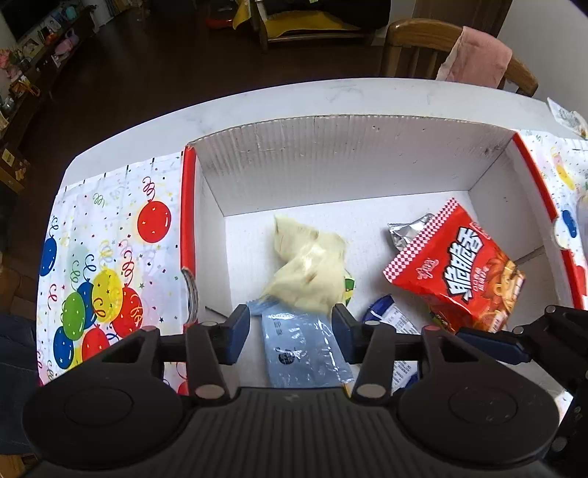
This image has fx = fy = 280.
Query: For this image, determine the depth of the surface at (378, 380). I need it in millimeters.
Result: Approximately 63 mm
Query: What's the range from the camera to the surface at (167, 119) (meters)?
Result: Approximately 0.317 m
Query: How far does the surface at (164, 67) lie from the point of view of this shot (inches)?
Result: Approximately 59.8 in
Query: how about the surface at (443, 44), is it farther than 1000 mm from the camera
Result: No
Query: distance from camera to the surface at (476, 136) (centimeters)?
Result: Approximately 18.2 cm
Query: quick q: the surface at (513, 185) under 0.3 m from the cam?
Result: Yes
